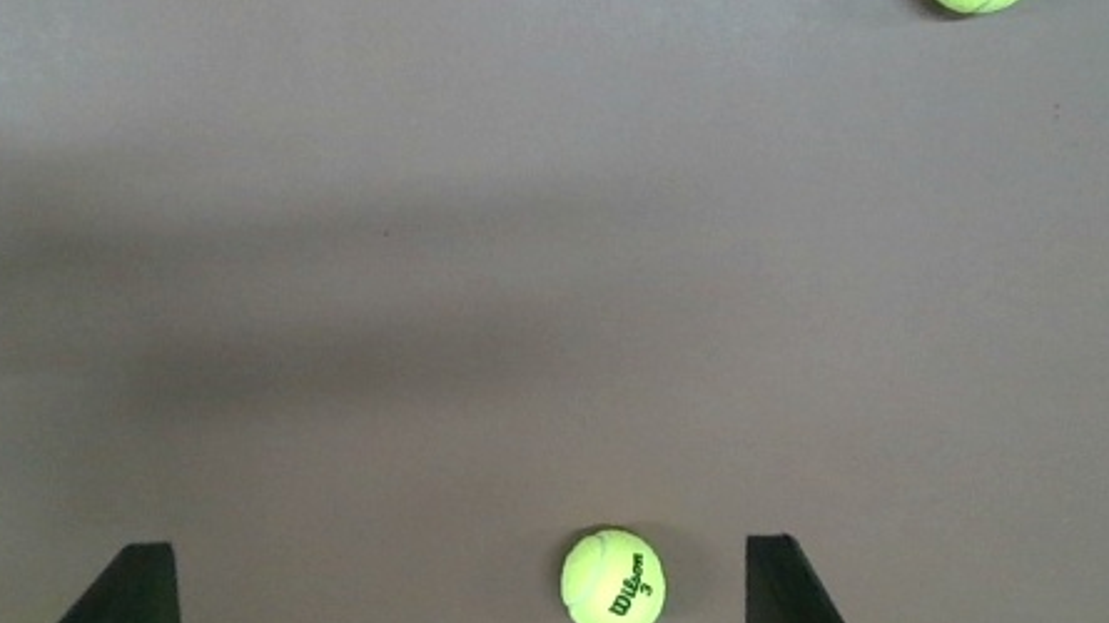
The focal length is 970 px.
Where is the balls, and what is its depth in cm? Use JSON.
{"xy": [611, 584], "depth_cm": 61.7}
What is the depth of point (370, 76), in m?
0.630
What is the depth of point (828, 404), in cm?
64.4
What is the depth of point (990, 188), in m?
0.614
